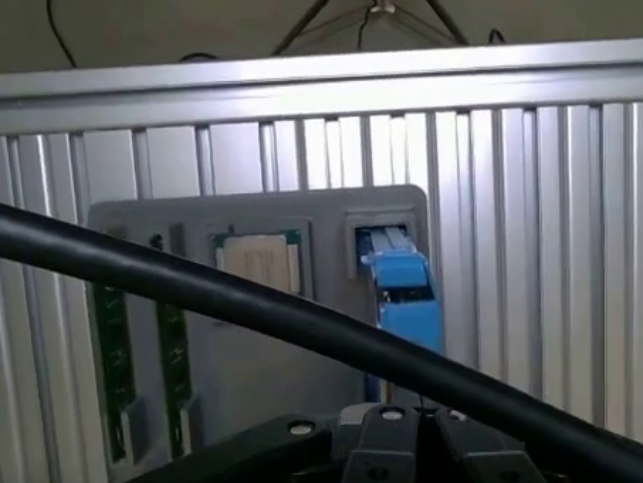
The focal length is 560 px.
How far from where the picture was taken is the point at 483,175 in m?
0.334

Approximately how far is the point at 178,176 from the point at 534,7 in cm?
105.3

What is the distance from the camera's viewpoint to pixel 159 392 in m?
0.358

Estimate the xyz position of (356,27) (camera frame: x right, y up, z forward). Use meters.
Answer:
(0.071, 0.426, 1.100)

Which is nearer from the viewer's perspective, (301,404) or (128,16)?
(301,404)

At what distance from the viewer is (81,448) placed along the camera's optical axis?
15.03 inches

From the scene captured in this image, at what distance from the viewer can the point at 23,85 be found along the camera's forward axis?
353 mm

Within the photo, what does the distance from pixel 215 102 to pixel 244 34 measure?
0.903m

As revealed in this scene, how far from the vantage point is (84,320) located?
14.60 inches

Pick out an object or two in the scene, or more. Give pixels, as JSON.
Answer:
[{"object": "black cable", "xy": [203, 287]}]

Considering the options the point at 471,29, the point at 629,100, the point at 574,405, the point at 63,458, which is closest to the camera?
the point at 629,100

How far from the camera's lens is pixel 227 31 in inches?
46.34

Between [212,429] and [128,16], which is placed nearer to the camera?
[212,429]

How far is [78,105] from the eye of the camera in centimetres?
35.4

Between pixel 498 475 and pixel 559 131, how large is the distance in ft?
0.947

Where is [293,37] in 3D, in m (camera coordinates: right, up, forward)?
(-0.052, 0.384, 1.051)

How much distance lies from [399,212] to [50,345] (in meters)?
0.241

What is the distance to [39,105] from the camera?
356mm
